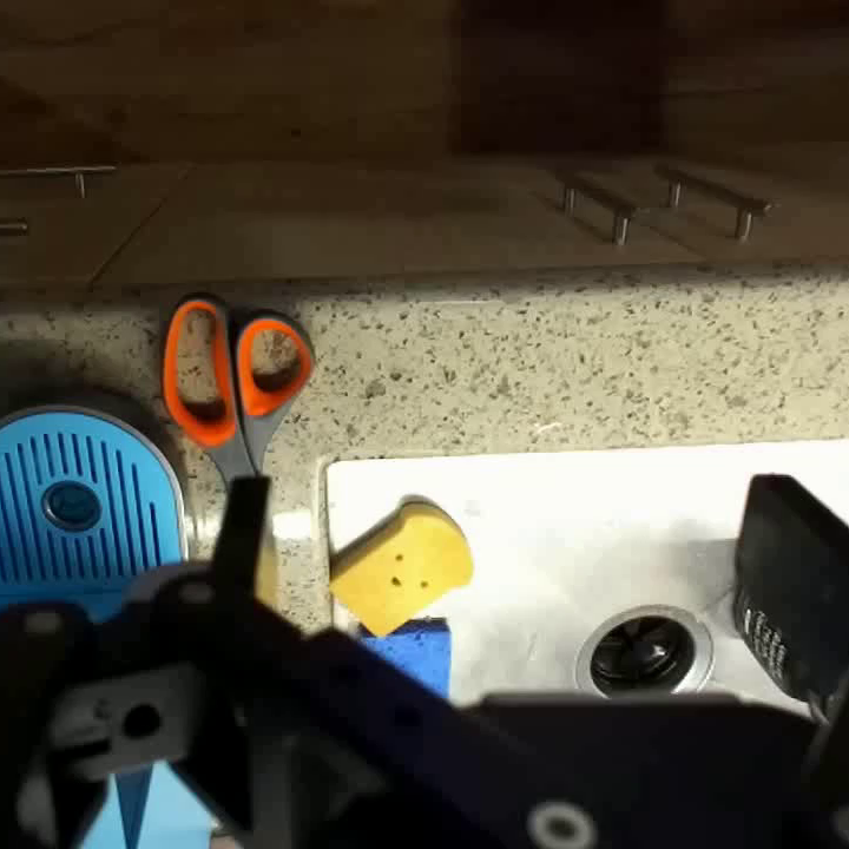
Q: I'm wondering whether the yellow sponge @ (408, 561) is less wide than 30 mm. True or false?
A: False.
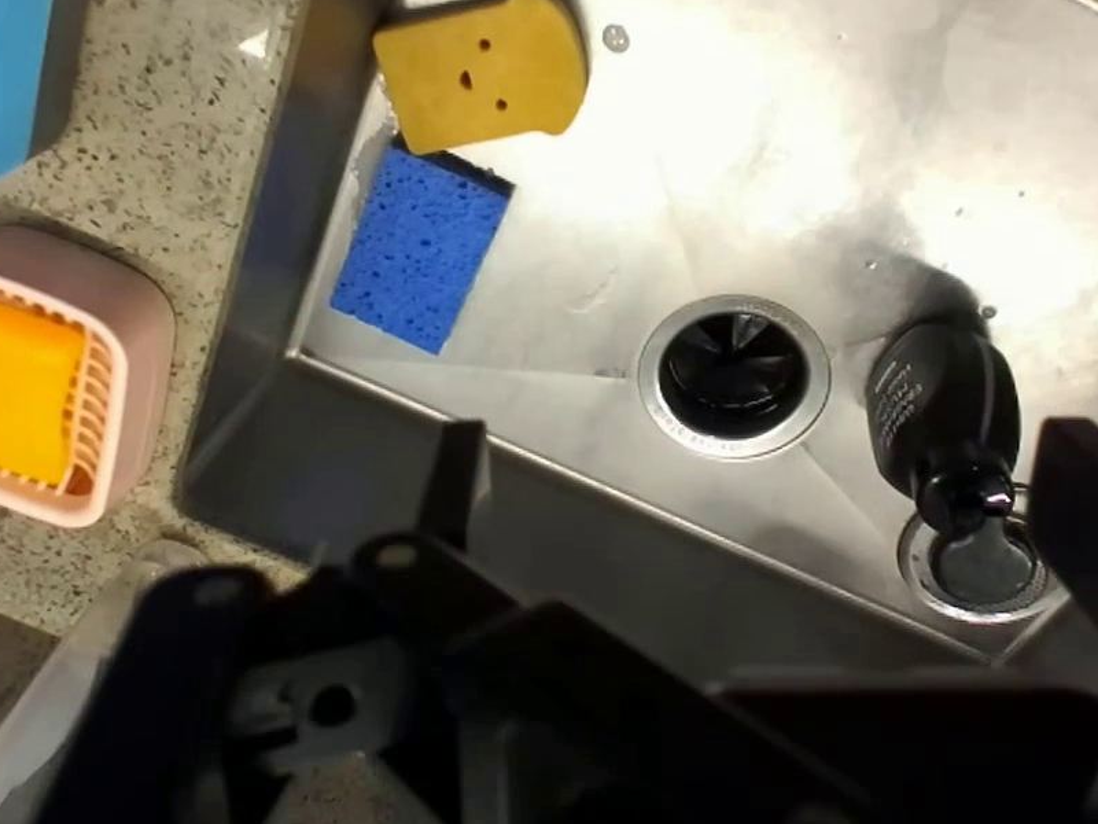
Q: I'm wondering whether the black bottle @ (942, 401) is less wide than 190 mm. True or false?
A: True.
